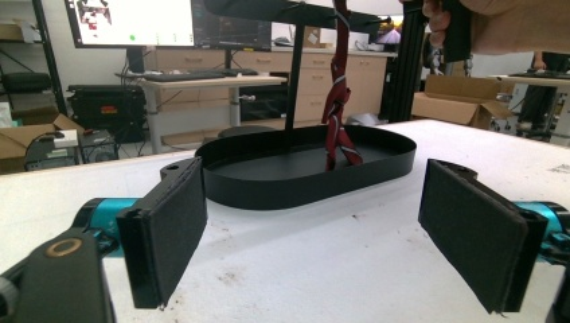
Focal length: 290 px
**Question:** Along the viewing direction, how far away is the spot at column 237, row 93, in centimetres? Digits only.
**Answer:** 207.5

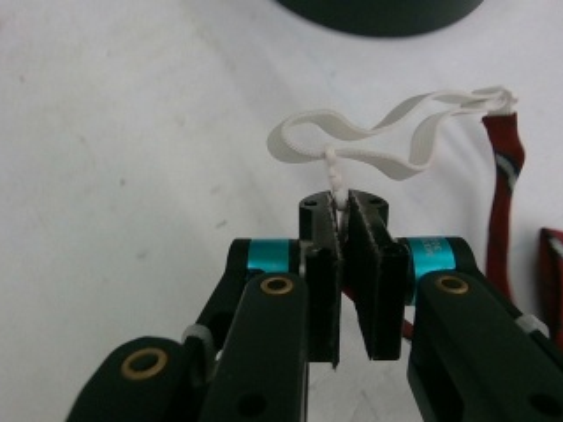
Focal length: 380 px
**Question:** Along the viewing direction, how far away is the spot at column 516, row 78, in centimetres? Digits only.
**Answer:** 18.6

